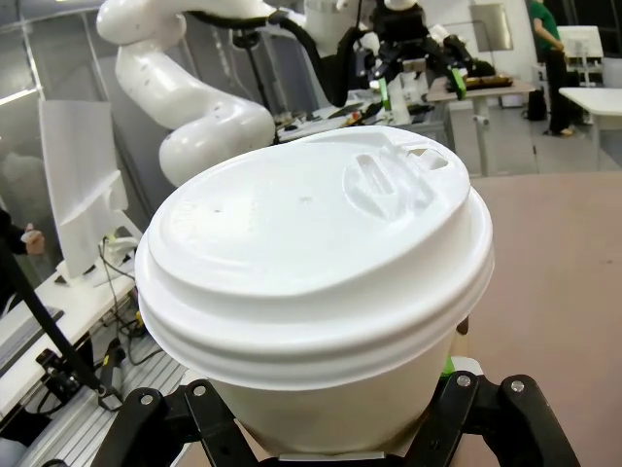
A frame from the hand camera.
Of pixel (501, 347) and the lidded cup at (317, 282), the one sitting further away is pixel (501, 347).
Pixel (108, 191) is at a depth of 84.8 cm.
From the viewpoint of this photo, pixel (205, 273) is 6.6 cm away.
